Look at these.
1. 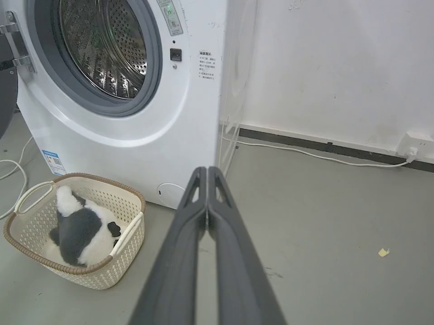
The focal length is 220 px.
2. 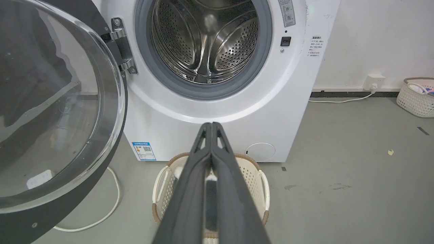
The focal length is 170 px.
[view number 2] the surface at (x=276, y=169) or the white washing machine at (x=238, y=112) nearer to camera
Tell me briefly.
It's the white washing machine at (x=238, y=112).
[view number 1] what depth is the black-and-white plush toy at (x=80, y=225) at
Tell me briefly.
About 20.4 inches from the camera.
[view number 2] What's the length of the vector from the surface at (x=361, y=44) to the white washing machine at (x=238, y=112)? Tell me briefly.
Roughly 35.0 inches in a straight line.
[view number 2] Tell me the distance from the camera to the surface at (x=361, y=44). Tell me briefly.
The camera is 33.9 inches from the surface at (x=361, y=44).
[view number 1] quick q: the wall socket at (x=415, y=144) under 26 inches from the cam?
no
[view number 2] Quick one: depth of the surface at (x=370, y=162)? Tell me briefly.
About 26.3 inches from the camera.
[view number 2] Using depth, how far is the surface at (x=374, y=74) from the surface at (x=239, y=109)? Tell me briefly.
They're about 40.1 inches apart.
